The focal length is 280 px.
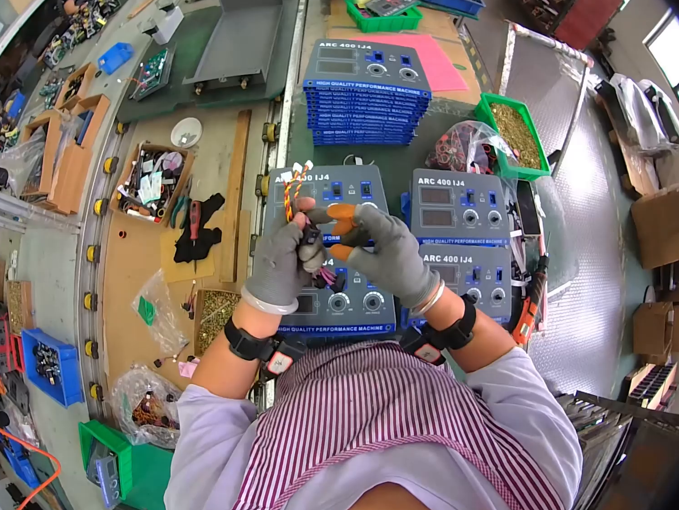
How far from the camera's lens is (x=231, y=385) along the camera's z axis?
1.043 ft

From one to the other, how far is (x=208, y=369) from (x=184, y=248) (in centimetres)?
41.6

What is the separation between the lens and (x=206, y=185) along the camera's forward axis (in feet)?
2.207

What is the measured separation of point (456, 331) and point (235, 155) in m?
0.656

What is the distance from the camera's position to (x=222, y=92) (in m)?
0.626

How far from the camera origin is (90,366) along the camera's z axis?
1.743 ft

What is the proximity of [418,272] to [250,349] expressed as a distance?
21.4cm

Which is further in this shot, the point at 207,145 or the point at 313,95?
the point at 207,145

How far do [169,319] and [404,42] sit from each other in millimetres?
1102

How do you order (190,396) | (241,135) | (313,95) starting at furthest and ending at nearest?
1. (241,135)
2. (313,95)
3. (190,396)

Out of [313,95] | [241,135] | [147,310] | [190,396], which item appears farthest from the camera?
[241,135]

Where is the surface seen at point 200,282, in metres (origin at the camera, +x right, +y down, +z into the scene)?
(-0.346, 0.070, 0.633)

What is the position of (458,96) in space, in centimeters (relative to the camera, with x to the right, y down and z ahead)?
(36.2, -46.2, 67.3)

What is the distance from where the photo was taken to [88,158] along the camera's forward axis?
0.570 m

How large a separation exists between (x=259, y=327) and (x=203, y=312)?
0.384 m

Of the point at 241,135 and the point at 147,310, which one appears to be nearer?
the point at 147,310

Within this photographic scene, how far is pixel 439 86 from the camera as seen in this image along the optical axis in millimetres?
688

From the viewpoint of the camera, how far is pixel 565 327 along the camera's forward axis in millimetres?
1397

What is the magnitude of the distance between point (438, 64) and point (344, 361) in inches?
34.90

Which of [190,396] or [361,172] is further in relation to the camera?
[361,172]

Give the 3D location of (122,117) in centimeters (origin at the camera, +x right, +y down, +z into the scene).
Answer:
(-70.1, -44.8, 61.7)

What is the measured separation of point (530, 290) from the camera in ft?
1.867

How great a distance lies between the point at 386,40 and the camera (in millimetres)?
715
